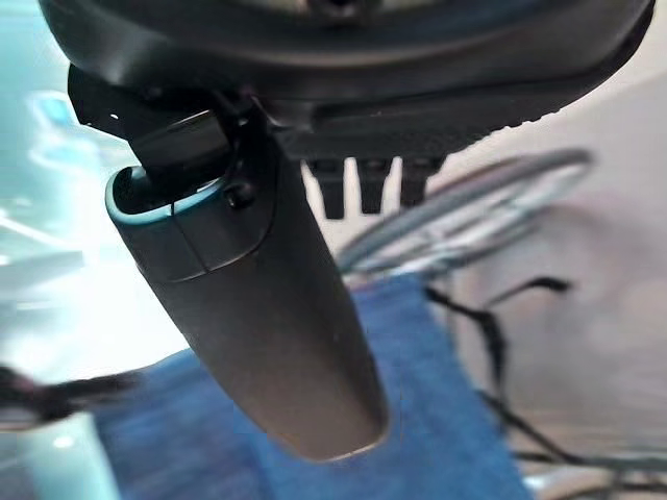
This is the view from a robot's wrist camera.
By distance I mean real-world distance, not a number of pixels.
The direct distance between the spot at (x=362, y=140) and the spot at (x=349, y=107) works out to 0.015 m.
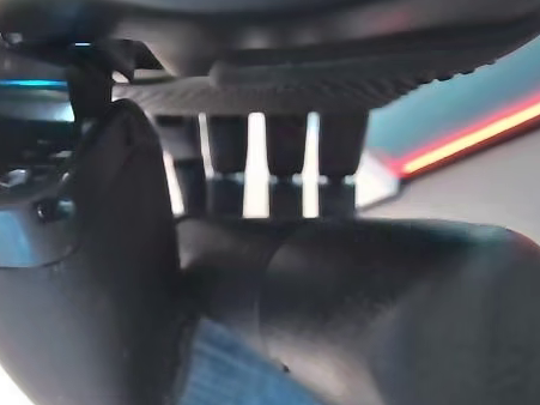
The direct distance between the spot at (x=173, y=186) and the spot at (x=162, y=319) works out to 0.056 m.
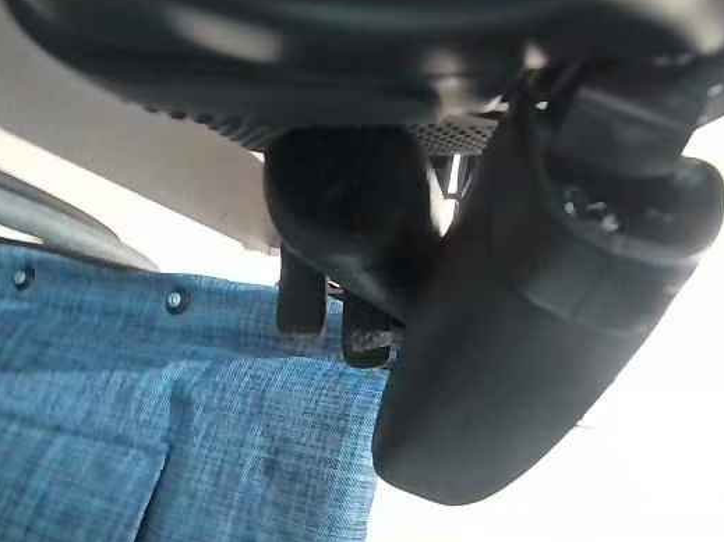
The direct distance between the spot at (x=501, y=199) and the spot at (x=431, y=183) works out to 0.025 m.
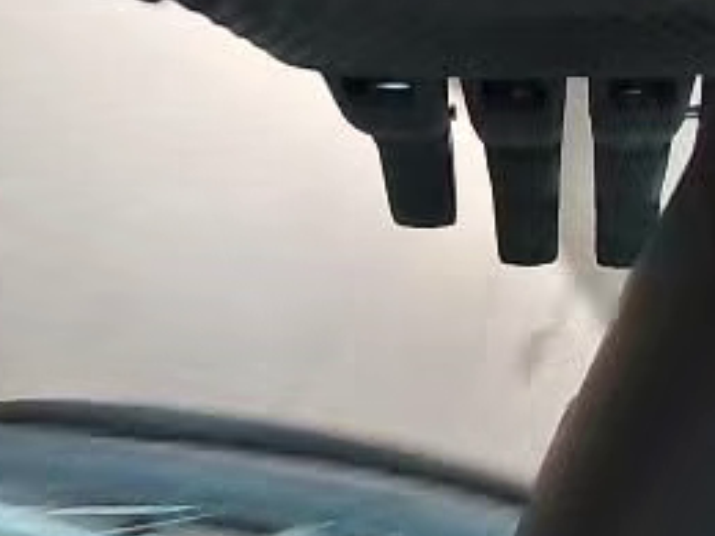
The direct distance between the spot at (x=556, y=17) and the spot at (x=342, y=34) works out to 0.018 m.
